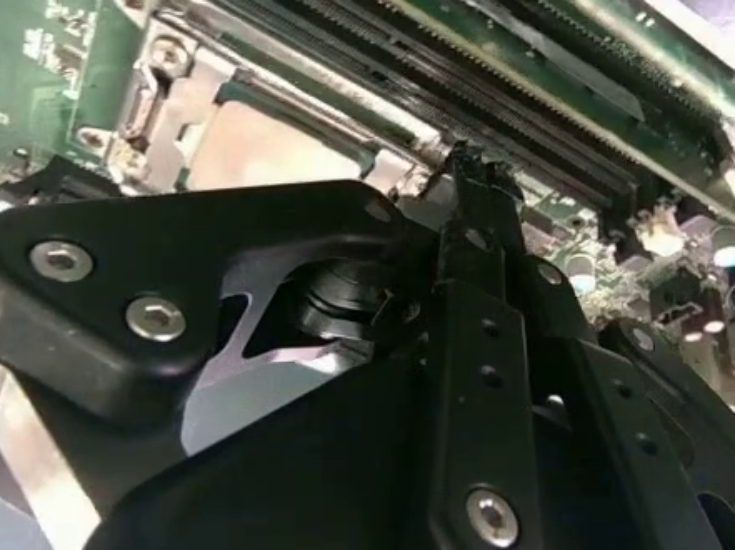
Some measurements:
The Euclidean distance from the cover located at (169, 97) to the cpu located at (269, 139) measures three centimetres.
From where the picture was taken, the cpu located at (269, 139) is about seventeen centimetres away.
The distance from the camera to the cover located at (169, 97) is sixteen centimetres.
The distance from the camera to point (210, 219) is nine centimetres.
